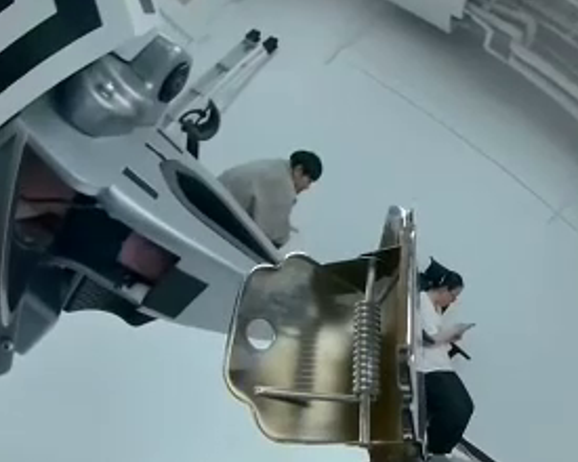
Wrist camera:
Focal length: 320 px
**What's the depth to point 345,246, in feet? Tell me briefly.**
Point 345,246 sits about 8.8 ft away.

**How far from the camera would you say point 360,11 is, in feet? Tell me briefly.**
I'd say 10.1 ft.

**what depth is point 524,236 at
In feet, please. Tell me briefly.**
About 6.9 ft from the camera.

